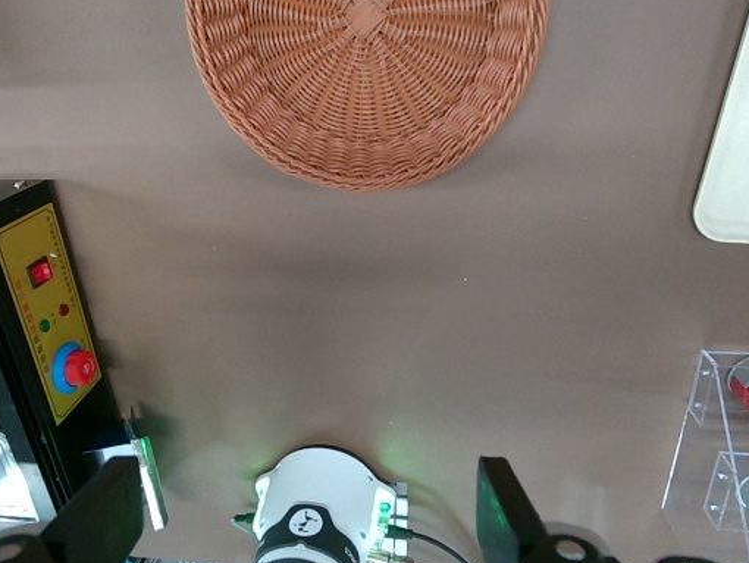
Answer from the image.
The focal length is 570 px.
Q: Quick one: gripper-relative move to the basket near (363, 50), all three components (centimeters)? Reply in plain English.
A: Move 2.1 cm to the right, 19.9 cm up and 38.4 cm forward.
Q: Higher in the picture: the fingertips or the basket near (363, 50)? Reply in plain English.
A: In the picture, the basket near (363, 50) appears higher than the fingertips.
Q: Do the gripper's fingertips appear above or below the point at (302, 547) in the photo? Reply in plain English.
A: In the photo, the gripper's fingertips are above the point at (302, 547).
